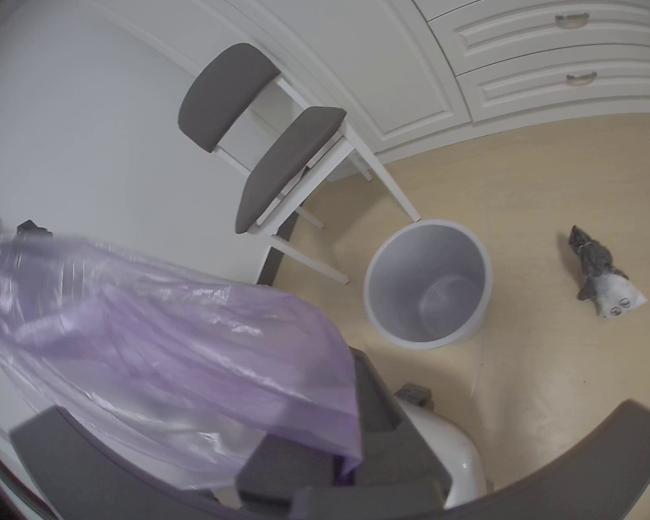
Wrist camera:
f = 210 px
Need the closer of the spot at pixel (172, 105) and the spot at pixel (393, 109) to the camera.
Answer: spot at pixel (393, 109)
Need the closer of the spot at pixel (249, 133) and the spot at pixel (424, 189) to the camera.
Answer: spot at pixel (424, 189)
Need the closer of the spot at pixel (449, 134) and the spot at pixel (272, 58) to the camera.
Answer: spot at pixel (272, 58)
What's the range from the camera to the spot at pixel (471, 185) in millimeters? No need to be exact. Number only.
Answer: 542
